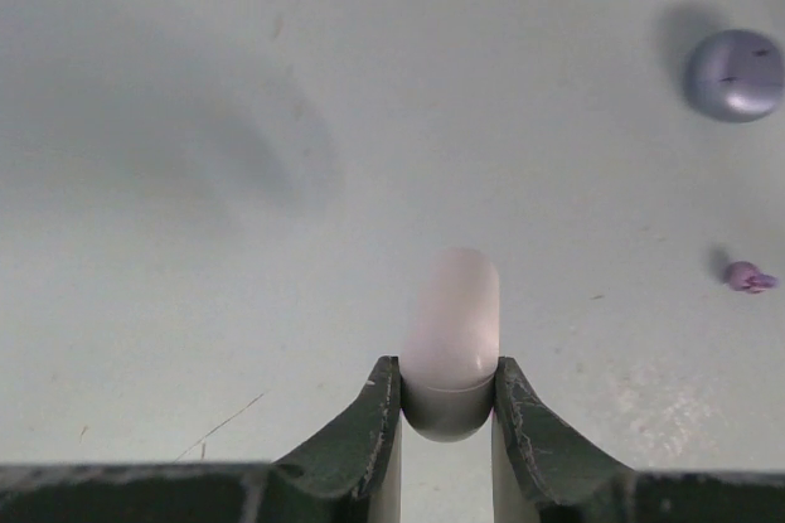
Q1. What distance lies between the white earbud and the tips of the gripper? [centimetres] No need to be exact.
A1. about 2 centimeters

